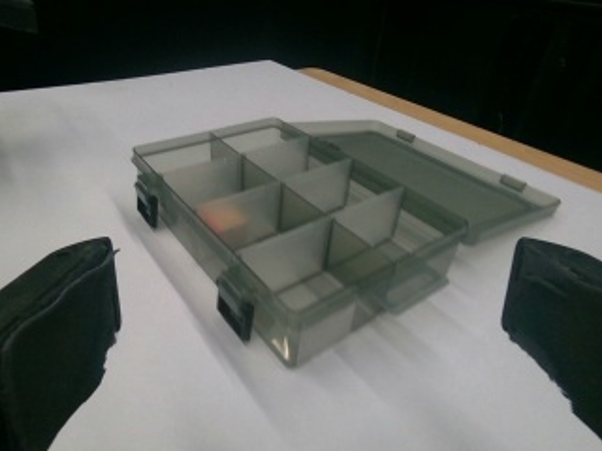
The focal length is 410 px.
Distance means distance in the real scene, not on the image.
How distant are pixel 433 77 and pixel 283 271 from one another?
136.5 centimetres

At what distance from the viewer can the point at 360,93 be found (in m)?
0.637

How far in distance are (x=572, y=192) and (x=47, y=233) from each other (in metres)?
0.438

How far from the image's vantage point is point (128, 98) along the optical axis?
1.632ft

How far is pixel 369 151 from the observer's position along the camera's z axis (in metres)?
0.406

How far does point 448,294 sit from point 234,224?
0.139 meters

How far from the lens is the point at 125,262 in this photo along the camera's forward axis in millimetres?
252

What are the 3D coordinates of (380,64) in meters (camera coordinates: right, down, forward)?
(0.283, -0.573, 1.473)

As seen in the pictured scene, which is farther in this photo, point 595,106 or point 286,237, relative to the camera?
point 595,106

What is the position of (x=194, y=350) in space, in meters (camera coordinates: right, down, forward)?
(-0.054, 0.063, 0.203)

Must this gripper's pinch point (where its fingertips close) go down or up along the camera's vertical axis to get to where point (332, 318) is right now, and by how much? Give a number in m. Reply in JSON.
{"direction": "down", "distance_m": 0.037}

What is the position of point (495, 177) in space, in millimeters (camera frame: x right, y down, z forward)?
(171, -42, 370)

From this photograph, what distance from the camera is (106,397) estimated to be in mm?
177

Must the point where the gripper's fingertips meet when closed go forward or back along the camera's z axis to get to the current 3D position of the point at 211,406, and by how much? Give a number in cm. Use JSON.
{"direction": "forward", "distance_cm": 6.7}

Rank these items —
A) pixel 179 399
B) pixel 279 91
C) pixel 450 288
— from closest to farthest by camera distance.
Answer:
pixel 179 399, pixel 450 288, pixel 279 91

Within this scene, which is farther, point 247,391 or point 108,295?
point 247,391

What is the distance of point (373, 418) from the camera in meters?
0.184

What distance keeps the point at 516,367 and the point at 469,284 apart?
0.061m

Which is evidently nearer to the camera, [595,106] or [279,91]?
[279,91]

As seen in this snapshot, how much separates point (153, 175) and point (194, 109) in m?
0.243

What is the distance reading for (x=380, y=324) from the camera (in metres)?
0.230

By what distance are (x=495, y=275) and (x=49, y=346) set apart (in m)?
0.271

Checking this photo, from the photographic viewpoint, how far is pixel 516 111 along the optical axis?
1.339m

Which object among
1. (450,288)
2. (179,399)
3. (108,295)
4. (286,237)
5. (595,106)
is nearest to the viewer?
(108,295)

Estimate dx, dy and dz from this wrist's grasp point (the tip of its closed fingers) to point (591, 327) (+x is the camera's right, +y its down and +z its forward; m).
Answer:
(0.048, 0.011, -0.039)

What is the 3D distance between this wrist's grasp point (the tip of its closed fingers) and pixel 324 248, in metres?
0.131

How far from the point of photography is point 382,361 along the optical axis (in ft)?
0.689
